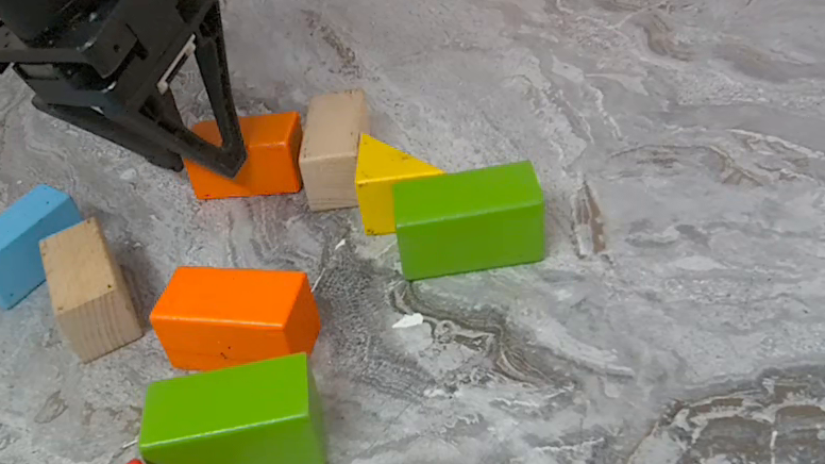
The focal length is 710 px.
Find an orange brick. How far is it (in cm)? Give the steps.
Position in the image: (226, 316)
Edge pixels: (150, 318), (318, 318)
Span in the image = 318 - 150 = 168 px
Actual span ~ 6.7 cm
Distance from the camera = focal length * actual span / span in the image = 710 * 6.7 / 168 = 28.3 cm
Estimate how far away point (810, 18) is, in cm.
39.2
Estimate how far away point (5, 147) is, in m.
0.482
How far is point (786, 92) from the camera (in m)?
0.353
